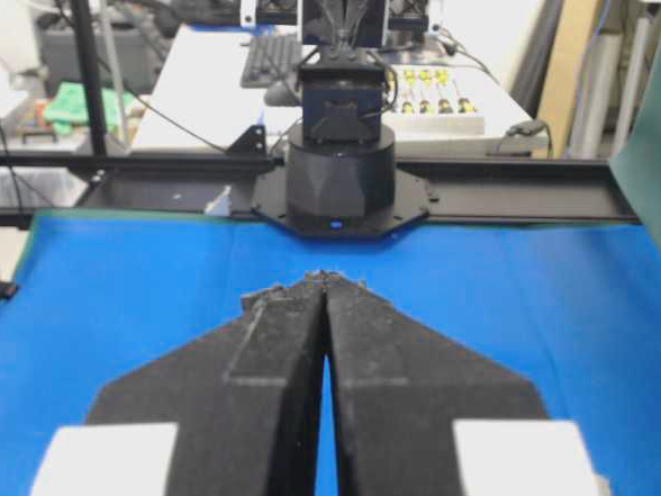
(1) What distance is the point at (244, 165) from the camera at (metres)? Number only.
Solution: 0.944
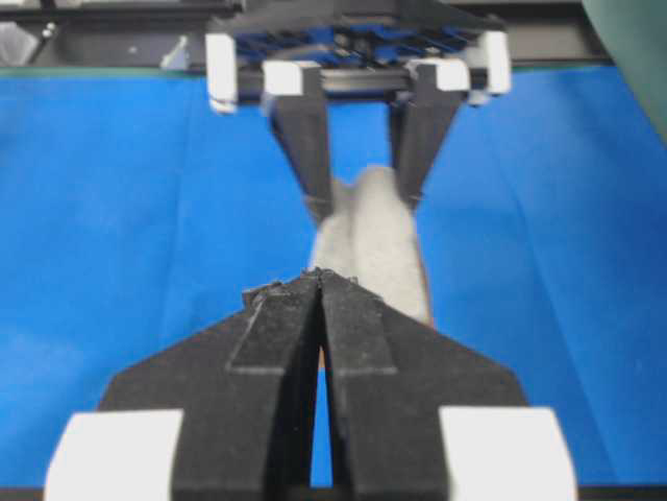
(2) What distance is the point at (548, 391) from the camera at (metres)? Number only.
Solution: 0.431
